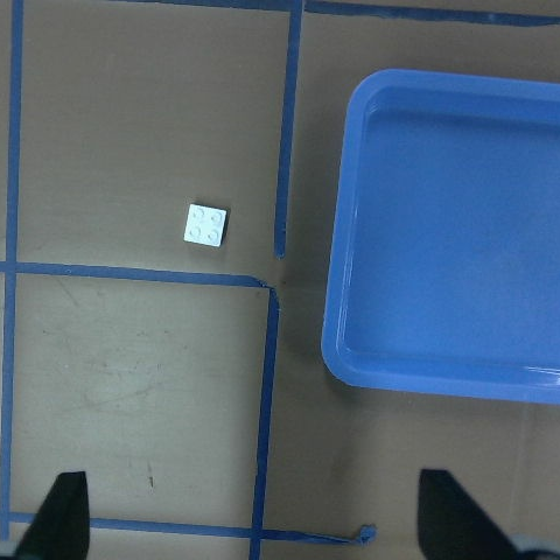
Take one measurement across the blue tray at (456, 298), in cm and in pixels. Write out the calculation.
Physical size ≈ 26.4 cm
Edges: (451, 393), (477, 77)
Apparent size = √((477 - 451)² + (393 - 77)²) = 317 px
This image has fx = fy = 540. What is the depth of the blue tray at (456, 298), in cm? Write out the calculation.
Distance from the camera = focal length · physical size / apparent size = 540 · 26.4 / 317 = 45.0 cm
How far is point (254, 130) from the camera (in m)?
0.474
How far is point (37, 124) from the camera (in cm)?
47.7
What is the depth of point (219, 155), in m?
0.477
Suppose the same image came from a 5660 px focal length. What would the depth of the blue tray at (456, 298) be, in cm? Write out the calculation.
Distance from the camera = focal length · physical size / apparent size = 5660 · 26.4 / 317 = 471.4 cm
